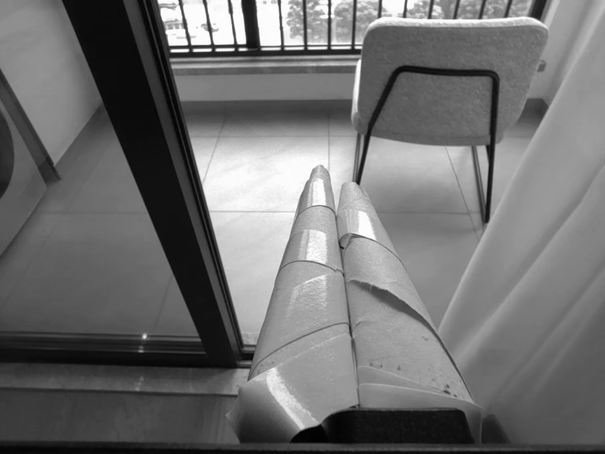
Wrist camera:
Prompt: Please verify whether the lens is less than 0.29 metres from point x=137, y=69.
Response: No.

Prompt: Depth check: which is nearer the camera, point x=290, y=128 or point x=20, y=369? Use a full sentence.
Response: From the camera's viewpoint, the closer of point x=290, y=128 and point x=20, y=369 is point x=20, y=369.

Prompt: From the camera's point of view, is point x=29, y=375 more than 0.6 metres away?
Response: Yes.

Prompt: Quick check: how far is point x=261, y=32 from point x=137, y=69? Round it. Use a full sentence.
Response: Taking depth into account, point x=261, y=32 and point x=137, y=69 are 1.8 metres apart.

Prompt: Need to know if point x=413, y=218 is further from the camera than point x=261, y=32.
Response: No.

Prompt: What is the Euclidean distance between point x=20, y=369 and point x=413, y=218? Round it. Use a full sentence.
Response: The straight-line distance between point x=20, y=369 and point x=413, y=218 is 1.5 metres.

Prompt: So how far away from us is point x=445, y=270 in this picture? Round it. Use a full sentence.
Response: The z-distance from the camera to point x=445, y=270 is 1.5 metres.

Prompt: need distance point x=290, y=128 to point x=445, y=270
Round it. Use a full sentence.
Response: Measured in 3D, the distance from point x=290, y=128 to point x=445, y=270 is 1.2 metres.

